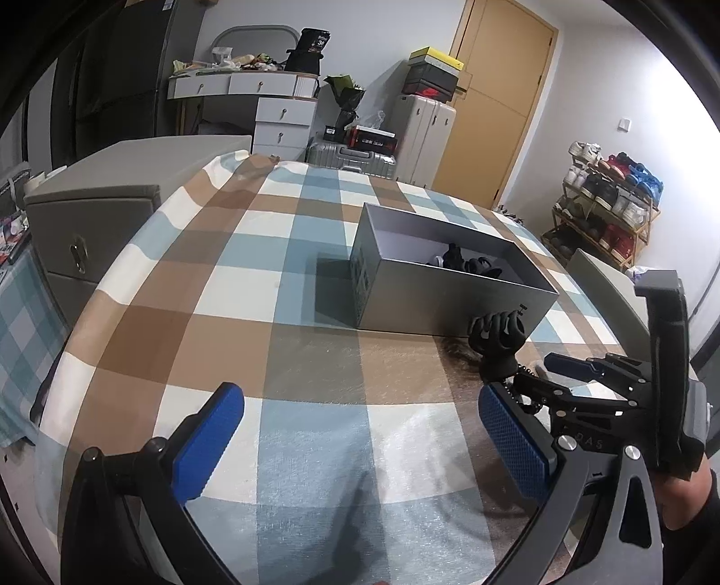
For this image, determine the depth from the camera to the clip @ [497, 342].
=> 0.188m.
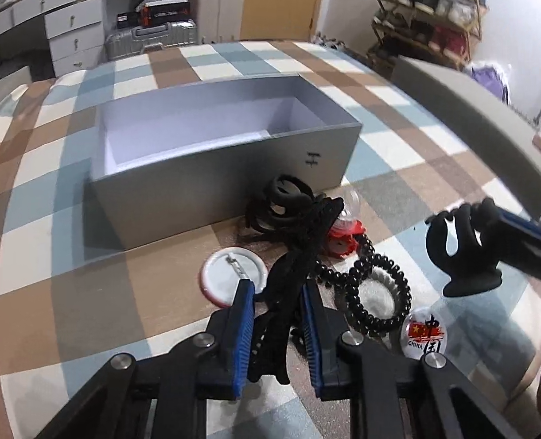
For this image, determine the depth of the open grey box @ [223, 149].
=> 0.146m.
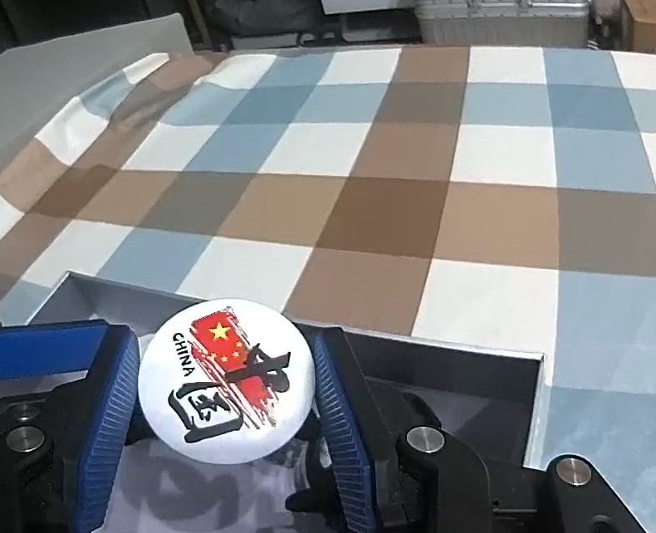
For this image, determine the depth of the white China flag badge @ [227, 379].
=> 0.115m.
